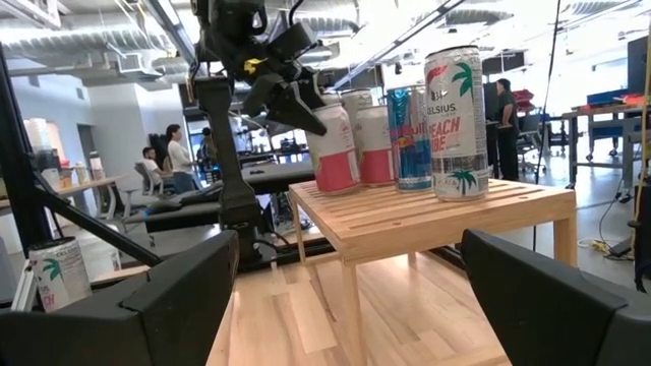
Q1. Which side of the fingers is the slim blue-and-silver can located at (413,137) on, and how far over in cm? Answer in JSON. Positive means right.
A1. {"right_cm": 10.3}

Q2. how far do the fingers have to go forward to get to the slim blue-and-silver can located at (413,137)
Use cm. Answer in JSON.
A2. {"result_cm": 31.3}

